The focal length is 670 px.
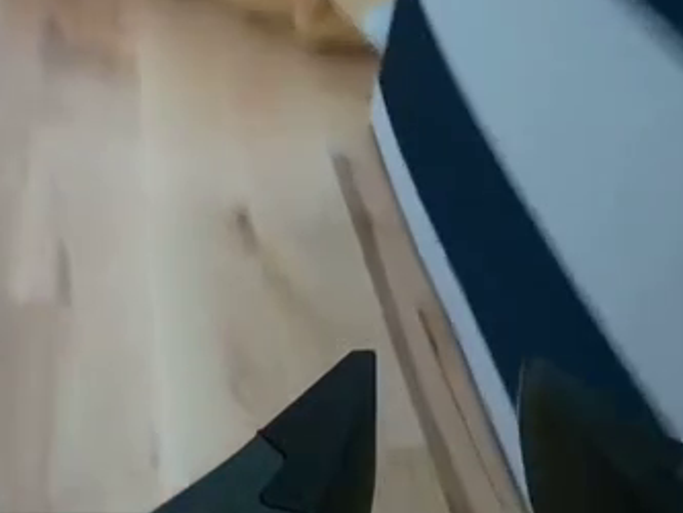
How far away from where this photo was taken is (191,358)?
0.23 metres

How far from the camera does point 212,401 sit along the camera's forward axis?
22.3 cm

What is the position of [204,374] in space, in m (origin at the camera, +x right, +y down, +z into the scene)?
(-0.047, 0.041, 0.230)

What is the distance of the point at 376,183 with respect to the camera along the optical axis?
0.33m

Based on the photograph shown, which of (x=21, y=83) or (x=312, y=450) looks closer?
(x=312, y=450)

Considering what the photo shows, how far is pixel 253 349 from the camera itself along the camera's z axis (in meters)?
0.24

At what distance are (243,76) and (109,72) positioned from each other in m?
0.07

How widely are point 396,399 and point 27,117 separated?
19.9 cm

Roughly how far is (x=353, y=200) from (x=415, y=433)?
0.12 metres

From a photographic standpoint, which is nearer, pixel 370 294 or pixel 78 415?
pixel 78 415

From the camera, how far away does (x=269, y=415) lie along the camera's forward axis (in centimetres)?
22.6

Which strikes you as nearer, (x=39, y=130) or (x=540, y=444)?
(x=540, y=444)

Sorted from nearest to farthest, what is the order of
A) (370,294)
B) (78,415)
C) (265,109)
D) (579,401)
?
(579,401) < (78,415) < (370,294) < (265,109)

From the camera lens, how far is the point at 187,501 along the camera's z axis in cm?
6.1

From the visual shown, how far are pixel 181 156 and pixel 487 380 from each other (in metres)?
0.17

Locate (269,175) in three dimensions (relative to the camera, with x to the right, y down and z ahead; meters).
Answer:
(-0.033, -0.038, 0.315)

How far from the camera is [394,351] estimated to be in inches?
10.25

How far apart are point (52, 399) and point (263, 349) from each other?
0.232 feet

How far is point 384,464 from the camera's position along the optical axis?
0.734ft

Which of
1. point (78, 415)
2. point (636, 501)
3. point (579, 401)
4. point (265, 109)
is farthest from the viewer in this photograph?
point (265, 109)

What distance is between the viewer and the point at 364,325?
0.874ft

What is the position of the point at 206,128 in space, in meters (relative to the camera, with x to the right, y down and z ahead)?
(-0.064, -0.062, 0.326)

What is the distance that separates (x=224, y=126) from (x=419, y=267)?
0.12 metres
